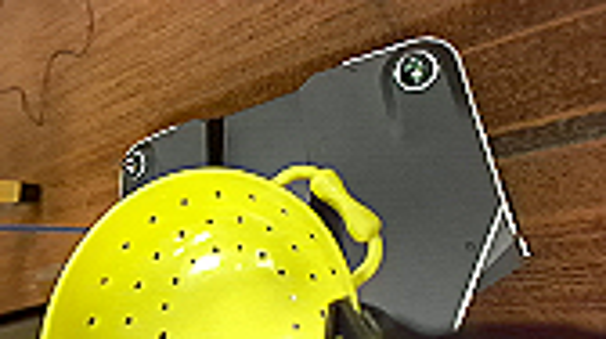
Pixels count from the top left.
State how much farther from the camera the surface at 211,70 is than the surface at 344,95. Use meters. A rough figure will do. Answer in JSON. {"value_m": 0.47}
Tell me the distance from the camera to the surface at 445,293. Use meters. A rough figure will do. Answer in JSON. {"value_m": 0.36}
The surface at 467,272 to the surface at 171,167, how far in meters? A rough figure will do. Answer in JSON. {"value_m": 0.52}
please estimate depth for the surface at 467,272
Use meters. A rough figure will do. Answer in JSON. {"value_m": 0.36}
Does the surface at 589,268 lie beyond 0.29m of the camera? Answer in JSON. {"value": true}
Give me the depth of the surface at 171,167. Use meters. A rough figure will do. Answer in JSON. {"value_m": 0.62}
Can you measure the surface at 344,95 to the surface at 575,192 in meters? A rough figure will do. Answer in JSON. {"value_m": 0.45}
